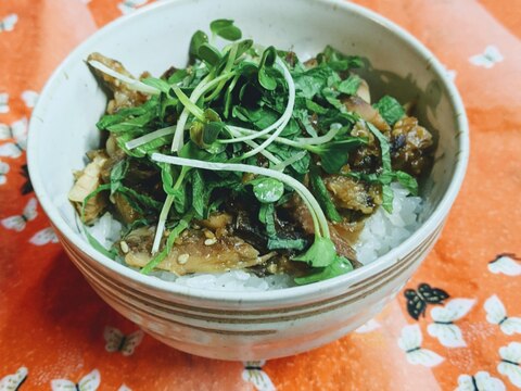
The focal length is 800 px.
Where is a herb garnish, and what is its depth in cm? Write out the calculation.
Location: (246, 140)
Edge pixels: (97, 124), (413, 179)
Span in pixels = sqrt((413 - 97)^2 + (179 - 124)^2) = 321 px
Actual span: about 9.3 cm
Distance = focal length * actual span / span in pixels = 800 * 9.3 / 321 = 23.2 cm
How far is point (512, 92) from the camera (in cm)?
33.6
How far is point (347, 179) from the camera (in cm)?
23.6
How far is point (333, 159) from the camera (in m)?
0.228
